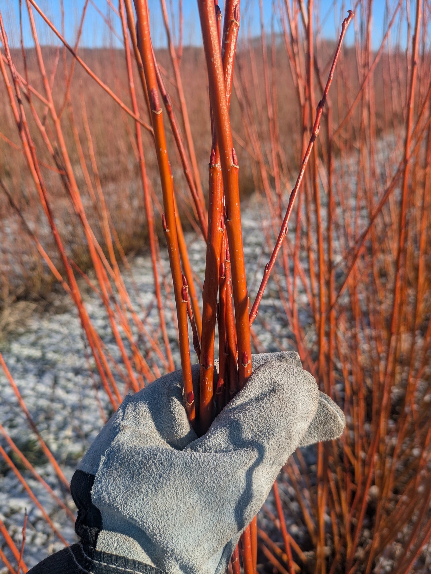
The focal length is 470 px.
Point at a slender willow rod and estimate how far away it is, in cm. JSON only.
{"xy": [300, 175], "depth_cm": 31.6}
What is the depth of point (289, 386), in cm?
29.3
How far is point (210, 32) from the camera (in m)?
0.224
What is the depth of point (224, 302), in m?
0.291
